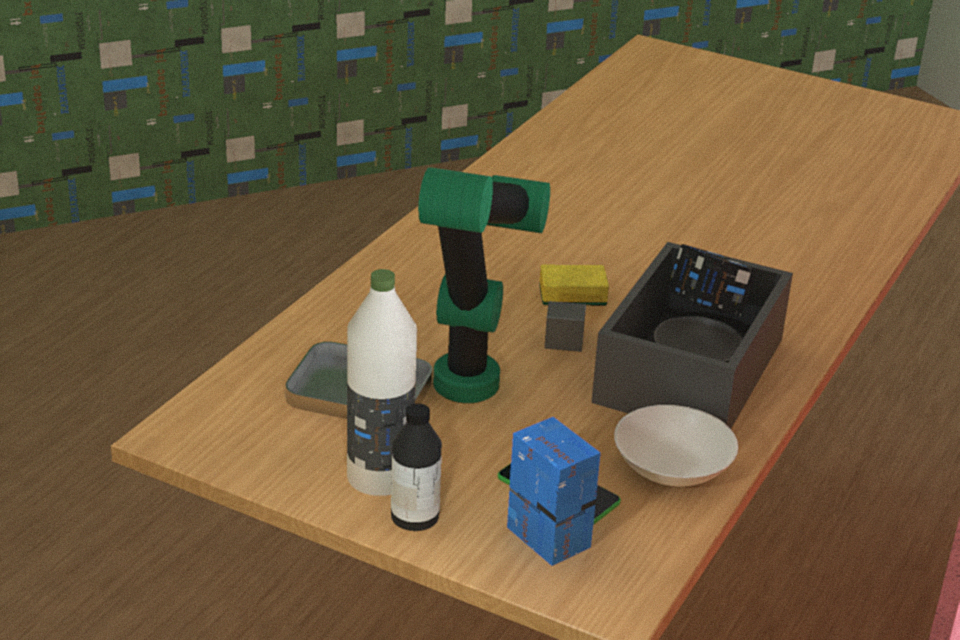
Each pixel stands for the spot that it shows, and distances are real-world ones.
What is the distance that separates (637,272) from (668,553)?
713mm

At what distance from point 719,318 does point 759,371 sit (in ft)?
0.510

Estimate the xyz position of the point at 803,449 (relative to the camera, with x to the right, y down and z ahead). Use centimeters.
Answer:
(75.0, 30.0, 379.1)

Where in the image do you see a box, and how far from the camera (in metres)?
(711, 280), 2.369 metres

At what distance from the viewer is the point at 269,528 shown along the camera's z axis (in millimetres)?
3465

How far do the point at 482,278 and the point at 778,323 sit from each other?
50.7 centimetres

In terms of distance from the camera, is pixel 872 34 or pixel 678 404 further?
pixel 872 34

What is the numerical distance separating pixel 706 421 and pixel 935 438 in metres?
1.763

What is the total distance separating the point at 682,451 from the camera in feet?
7.416

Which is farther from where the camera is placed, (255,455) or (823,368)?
(823,368)

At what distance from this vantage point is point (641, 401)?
2320 millimetres

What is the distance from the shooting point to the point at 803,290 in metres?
2.659

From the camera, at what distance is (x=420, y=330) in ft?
8.219

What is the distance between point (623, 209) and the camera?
9.423ft

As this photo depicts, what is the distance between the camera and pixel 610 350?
2.301 m

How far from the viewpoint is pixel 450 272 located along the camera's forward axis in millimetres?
2201

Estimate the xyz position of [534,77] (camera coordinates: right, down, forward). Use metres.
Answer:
(0.165, -0.736, 4.963)

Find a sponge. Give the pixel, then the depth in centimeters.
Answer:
(574,284), 256.9 centimeters
